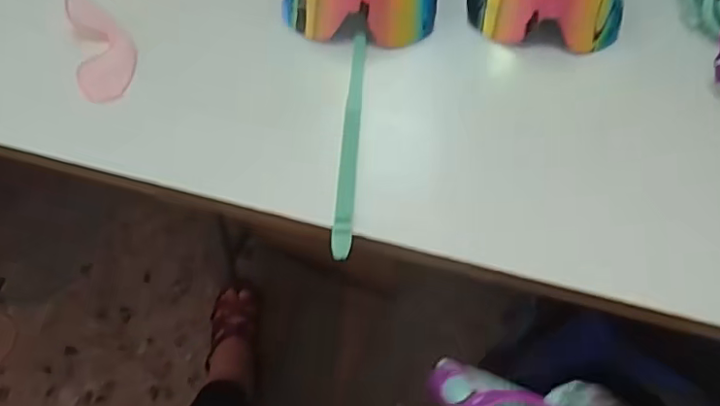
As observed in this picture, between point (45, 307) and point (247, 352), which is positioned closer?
point (247, 352)

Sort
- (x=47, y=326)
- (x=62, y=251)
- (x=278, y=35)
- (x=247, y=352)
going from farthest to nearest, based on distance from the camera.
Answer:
(x=62, y=251) → (x=47, y=326) → (x=247, y=352) → (x=278, y=35)

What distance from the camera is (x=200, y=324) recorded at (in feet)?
3.68

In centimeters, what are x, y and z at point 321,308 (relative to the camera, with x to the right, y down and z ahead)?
(-7.2, 19.8, 105.0)

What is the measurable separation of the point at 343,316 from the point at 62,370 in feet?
1.78

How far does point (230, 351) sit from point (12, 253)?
2.023 ft

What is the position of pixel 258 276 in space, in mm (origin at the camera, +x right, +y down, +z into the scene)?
(-194, 140, 1066)

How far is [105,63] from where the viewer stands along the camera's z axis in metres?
0.42

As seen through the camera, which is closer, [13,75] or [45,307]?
[13,75]

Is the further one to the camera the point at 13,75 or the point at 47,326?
the point at 47,326

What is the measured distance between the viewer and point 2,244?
1.27 m

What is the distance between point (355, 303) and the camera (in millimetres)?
1057

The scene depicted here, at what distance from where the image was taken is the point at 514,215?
521mm

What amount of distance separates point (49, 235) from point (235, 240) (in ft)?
1.88

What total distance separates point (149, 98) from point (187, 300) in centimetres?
72.4

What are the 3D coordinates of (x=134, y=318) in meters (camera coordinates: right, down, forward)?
(-0.459, 0.234, 1.134)

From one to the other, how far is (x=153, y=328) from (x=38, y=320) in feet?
0.79

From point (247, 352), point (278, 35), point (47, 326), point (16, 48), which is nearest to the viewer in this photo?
point (278, 35)

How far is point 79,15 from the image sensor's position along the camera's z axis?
442 mm

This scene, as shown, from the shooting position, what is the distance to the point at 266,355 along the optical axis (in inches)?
40.21

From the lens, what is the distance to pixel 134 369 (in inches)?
42.04

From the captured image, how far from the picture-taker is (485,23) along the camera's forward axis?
0.50m

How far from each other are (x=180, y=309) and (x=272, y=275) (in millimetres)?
230
